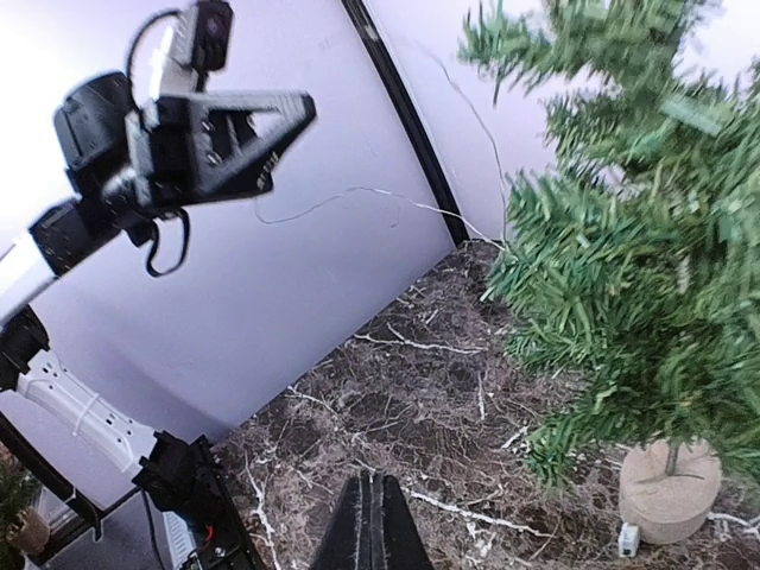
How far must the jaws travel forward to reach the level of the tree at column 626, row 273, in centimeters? 8 cm
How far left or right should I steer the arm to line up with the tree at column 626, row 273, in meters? 0.11 m to the right
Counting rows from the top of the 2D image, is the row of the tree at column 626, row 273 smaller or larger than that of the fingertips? smaller
